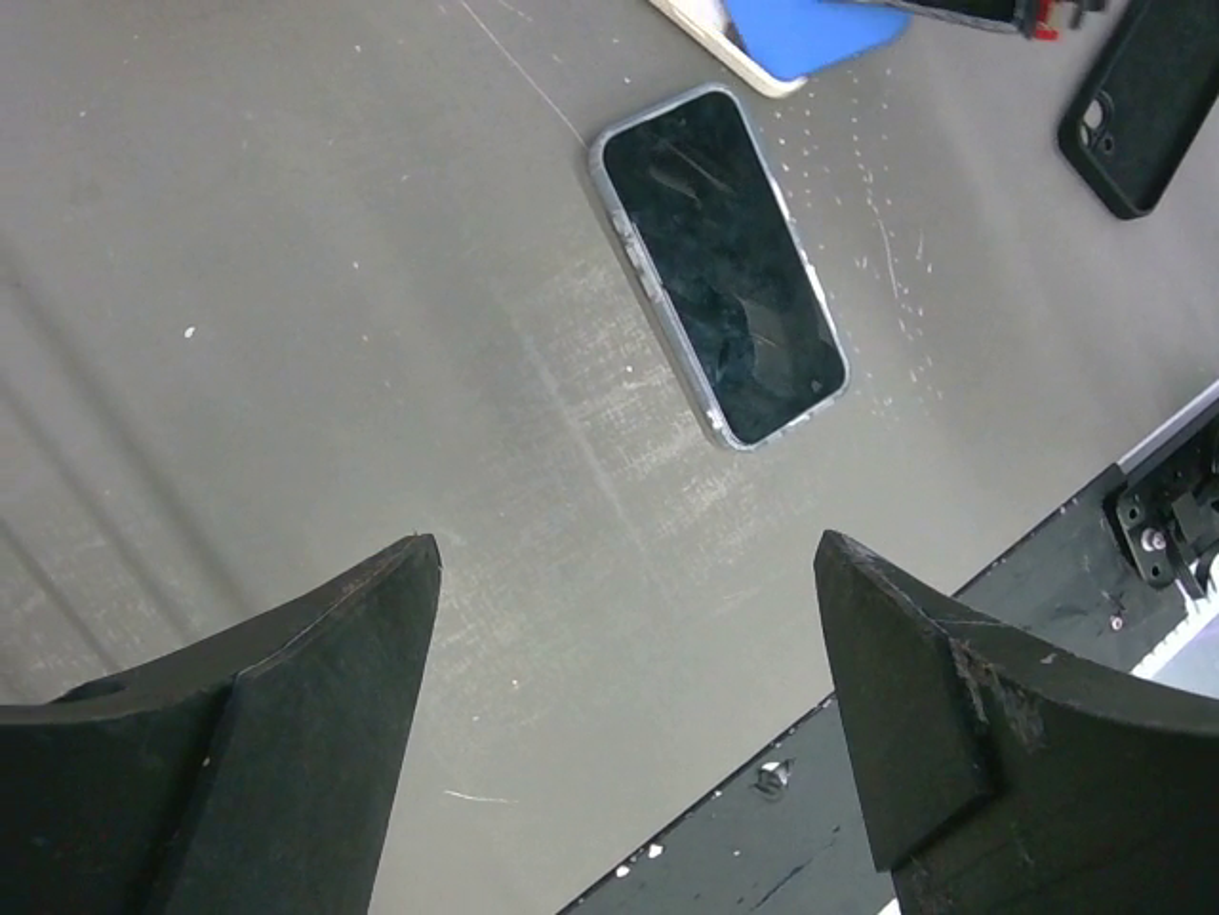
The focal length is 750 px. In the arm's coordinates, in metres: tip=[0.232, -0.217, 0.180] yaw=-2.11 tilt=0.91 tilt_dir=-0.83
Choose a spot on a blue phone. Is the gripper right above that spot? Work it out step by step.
Blue phone: pixel (797, 39)
Going straight down, the gripper lands at: (487, 501)
Error right in the image ~ 0.124 m
Error up in the image ~ 0.193 m
Image right, in the arm's axes = (cos(yaw), sin(yaw)) = (cos(-2.11), sin(-2.11)) = (-0.513, -0.858)
Image up, in the arm's axes = (-sin(yaw), cos(yaw)) = (0.858, -0.513)
Move = error right * image right + error up * image up = 0.124 * (-0.513, -0.858) + 0.193 * (0.858, -0.513) = (0.102, -0.205) m
New position = tip + move = (0.232, -0.217) + (0.102, -0.205) = (0.334, -0.422) m
Length of the move = sqrt(0.102**2 + (-0.205)**2) = 0.229 m
Lined up (within 0.02 m)? 0.229 >= 0.02, so no
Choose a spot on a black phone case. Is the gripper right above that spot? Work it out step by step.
Black phone case: pixel (1136, 115)
Going straight down, the gripper lands at: (487, 501)
Error right in the image ~ 0.362 m
Error up in the image ~ 0.207 m
Image right, in the arm's axes = (cos(yaw), sin(yaw)) = (cos(-2.11), sin(-2.11)) = (-0.513, -0.858)
Image up, in the arm's axes = (-sin(yaw), cos(yaw)) = (0.858, -0.513)
Move = error right * image right + error up * image up = 0.362 * (-0.513, -0.858) + 0.207 * (0.858, -0.513) = (-0.008, -0.417) m
New position = tip + move = (0.232, -0.217) + (-0.008, -0.417) = (0.224, -0.634) m
Length of the move = sqrt((-0.008)**2 + (-0.417)**2) = 0.417 m
Lined up (within 0.02 m)? 0.417 >= 0.02, so no
